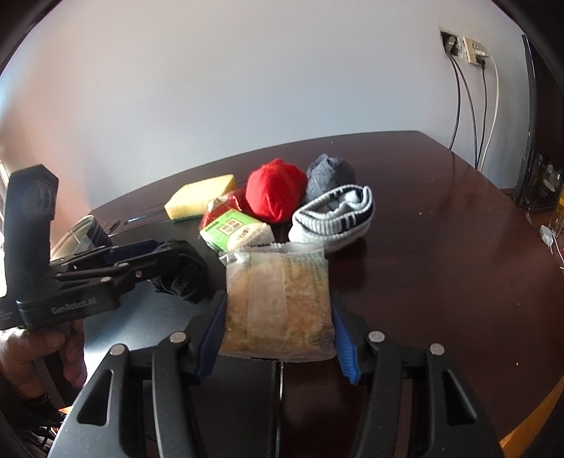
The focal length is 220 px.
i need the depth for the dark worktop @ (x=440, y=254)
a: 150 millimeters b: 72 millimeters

a

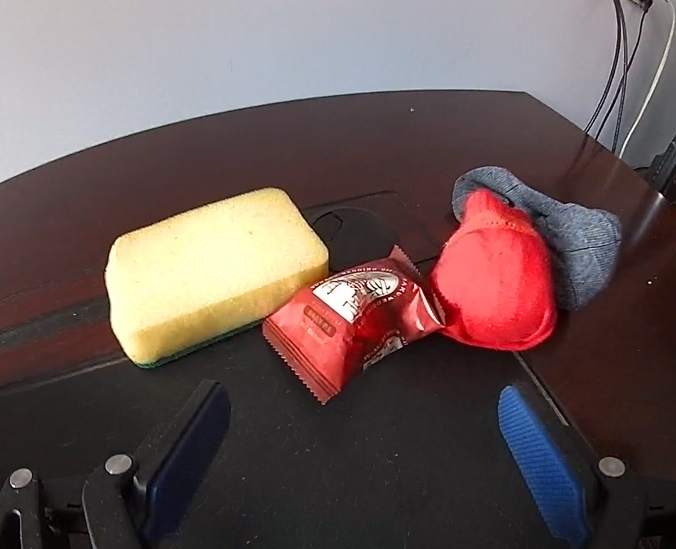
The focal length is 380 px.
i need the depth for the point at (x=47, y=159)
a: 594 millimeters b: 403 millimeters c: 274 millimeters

c

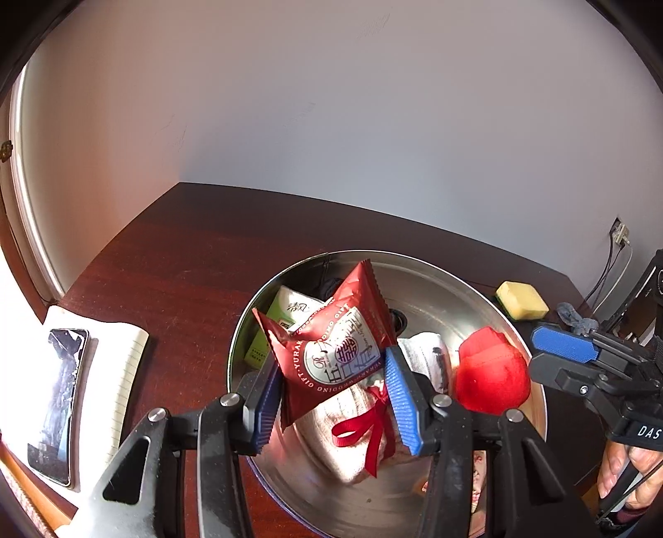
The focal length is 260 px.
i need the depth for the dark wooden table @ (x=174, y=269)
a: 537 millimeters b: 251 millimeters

b

